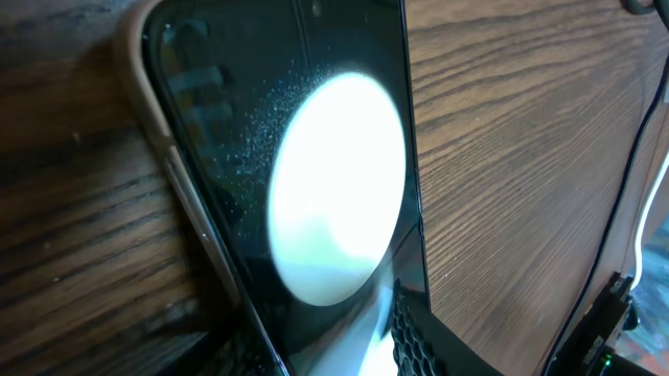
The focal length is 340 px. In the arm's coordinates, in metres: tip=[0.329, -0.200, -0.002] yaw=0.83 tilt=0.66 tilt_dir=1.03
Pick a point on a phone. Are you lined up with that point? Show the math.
Phone: at (268, 79)
Going straight down, the gripper lands at: (328, 305)
Gap right in the image ≈ -0.013 m
Gap up in the image ≈ 0.061 m
Image right, in the arm's axes = (cos(yaw), sin(yaw)) = (cos(0.83), sin(0.83)) = (0.675, 0.738)
Image up, in the arm's axes = (-sin(yaw), cos(yaw)) = (-0.738, 0.675)
Move = gap right × image right + gap up × image up = -0.013 × (0.675, 0.738) + 0.061 × (-0.738, 0.675) = (-0.054, 0.032) m
Goal = tip + move = (0.329, -0.200) + (-0.054, 0.032) = (0.275, -0.168) m
Distance to move = √((-0.054)² + 0.032²) = 0.063 m
Lined up (within 0.02 m)? 0.063 ≥ 0.02, so no
